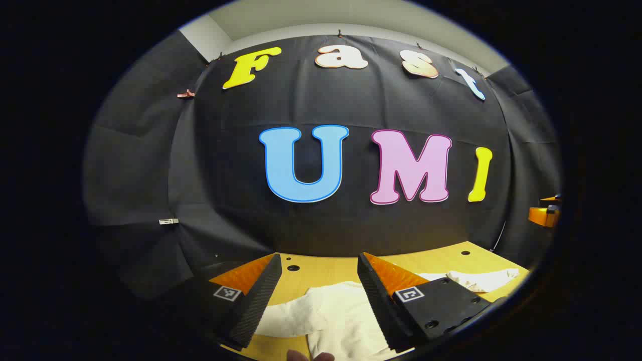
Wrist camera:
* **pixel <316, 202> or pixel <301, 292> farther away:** Pixel <316, 202>.
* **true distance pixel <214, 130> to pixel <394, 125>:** 77 cm.
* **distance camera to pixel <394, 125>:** 52 cm.
